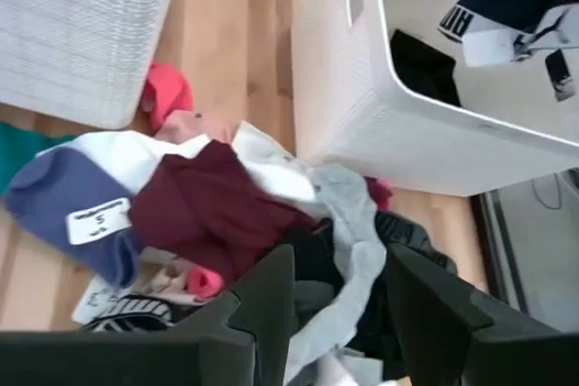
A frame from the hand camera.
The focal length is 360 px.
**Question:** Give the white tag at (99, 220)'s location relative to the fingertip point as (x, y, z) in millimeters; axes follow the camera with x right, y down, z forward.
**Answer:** (-187, 0, 197)

